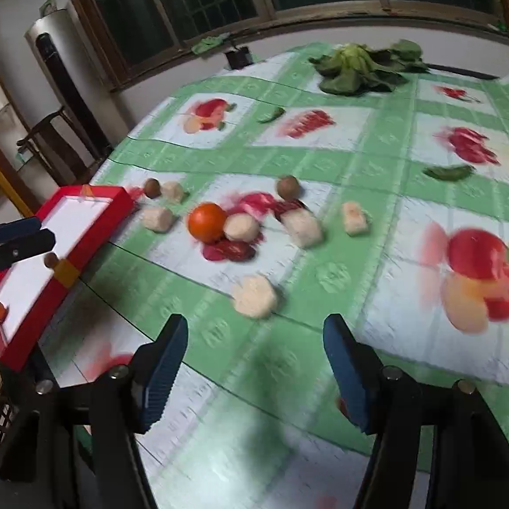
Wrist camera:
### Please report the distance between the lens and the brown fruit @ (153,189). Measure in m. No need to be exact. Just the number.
0.31

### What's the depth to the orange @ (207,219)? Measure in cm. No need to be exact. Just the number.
21

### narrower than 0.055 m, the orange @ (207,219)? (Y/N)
Y

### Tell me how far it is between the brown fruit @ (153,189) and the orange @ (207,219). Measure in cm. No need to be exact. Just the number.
14

